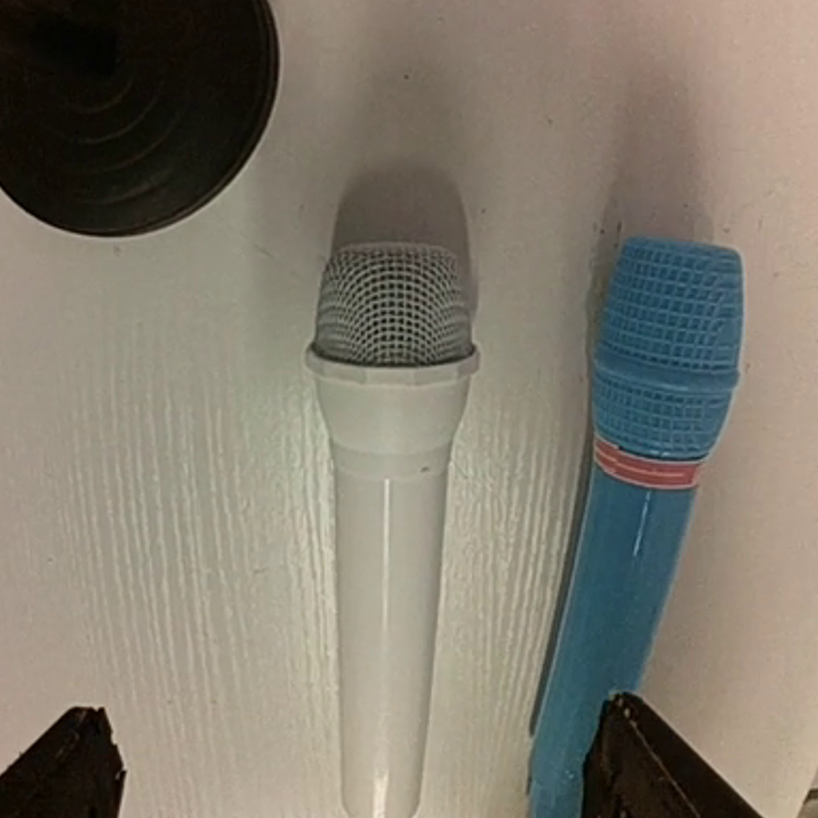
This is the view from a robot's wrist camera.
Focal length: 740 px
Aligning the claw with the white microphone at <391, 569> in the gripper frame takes 0.013m right and 0.061m down.
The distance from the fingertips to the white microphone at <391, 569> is 0.124m.
